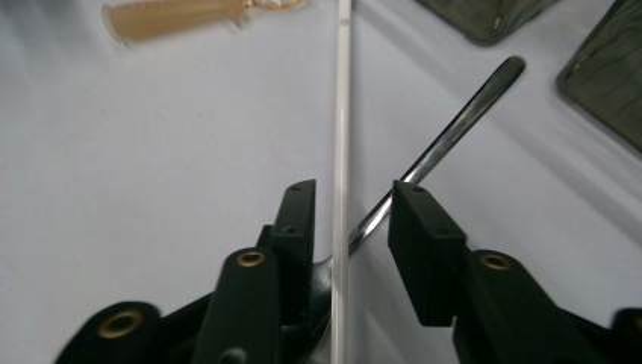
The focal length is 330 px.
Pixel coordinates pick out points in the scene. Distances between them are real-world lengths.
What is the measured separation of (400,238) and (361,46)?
0.123 meters

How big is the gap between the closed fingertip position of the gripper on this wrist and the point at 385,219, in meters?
0.031

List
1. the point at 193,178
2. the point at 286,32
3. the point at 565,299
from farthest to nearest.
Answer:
1. the point at 286,32
2. the point at 193,178
3. the point at 565,299

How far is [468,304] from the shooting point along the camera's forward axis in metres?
0.062

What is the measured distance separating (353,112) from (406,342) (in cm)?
10.1

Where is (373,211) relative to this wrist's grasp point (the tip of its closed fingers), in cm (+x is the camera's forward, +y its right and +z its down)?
(2.5, 1.3, 0.6)

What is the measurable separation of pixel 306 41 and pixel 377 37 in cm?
3.9

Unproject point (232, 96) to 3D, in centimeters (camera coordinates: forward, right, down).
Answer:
(17.3, -4.6, -4.5)

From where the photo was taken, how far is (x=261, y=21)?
0.640ft

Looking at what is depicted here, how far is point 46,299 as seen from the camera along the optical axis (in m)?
0.139

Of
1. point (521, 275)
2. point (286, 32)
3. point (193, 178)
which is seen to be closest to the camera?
point (521, 275)

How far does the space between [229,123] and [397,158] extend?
0.085 metres

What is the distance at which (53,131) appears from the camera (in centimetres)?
18.0

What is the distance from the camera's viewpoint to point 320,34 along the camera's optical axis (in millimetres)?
184

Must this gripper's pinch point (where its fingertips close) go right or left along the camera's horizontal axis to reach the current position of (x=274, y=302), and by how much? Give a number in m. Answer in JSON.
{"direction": "left", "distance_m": 0.017}

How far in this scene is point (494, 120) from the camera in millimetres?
148

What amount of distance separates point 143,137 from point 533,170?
18.5 centimetres

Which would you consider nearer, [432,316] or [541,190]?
[432,316]

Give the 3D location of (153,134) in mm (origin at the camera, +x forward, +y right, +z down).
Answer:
(170, -86, -25)

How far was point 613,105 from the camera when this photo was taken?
0.427 ft

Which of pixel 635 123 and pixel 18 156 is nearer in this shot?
pixel 635 123

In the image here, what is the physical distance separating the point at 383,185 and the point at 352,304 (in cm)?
5.0

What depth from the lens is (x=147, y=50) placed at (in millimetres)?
198

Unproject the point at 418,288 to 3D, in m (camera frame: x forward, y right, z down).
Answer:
(0.079, 0.023, 0.026)

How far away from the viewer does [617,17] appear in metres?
0.114

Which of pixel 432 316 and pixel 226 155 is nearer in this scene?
pixel 432 316

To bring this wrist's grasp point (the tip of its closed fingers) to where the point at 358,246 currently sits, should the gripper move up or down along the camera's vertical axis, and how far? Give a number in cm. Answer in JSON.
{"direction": "down", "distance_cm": 1.9}
